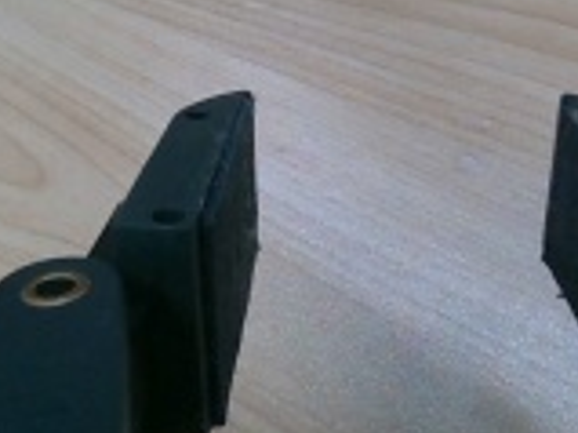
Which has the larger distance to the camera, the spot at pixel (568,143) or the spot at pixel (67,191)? the spot at pixel (67,191)
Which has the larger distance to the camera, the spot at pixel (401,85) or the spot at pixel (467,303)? the spot at pixel (401,85)
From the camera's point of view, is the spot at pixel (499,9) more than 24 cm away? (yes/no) no
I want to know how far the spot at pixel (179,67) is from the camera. 17.8 cm
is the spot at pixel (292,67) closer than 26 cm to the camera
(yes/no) yes
